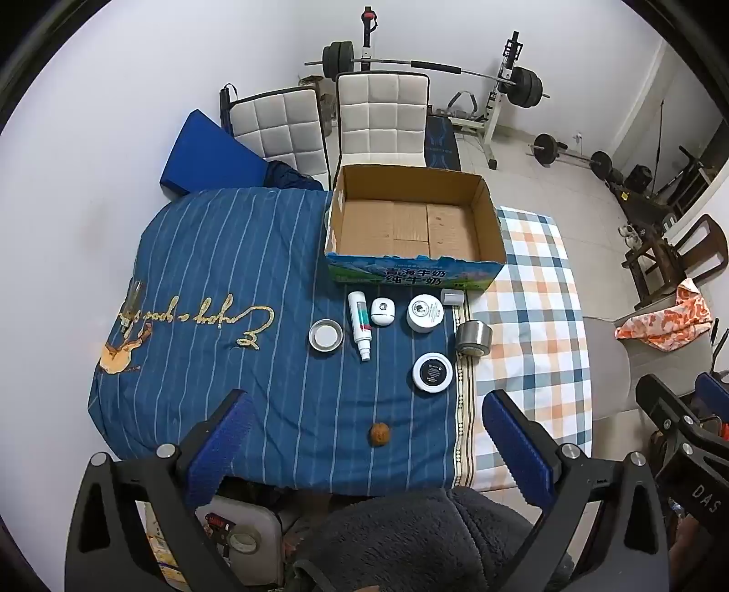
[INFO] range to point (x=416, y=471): 41 centimetres
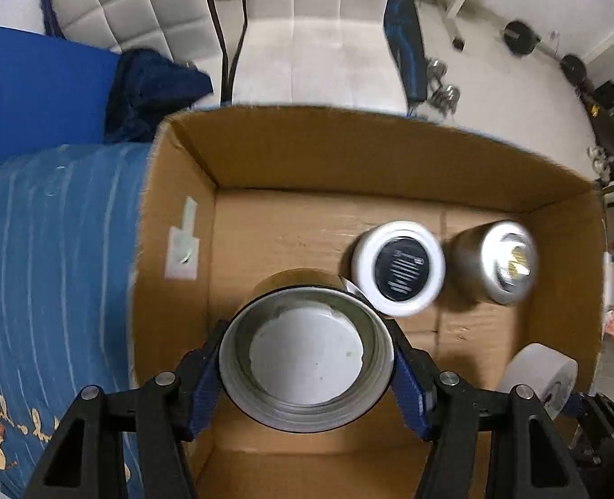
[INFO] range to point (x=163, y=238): 13 centimetres
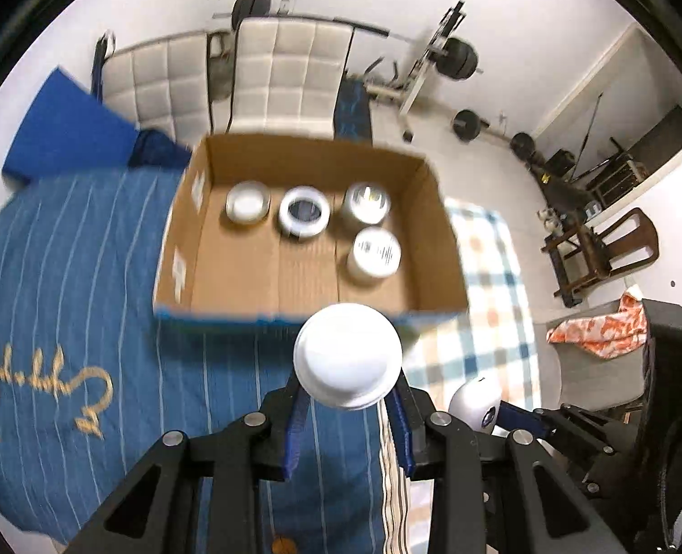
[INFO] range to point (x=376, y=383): 8 centimetres
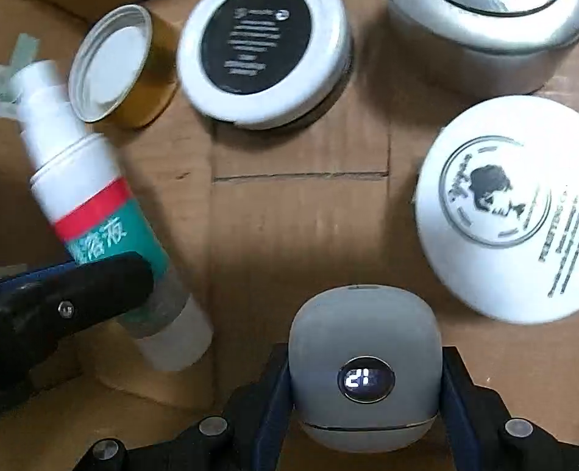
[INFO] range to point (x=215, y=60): 13 centimetres
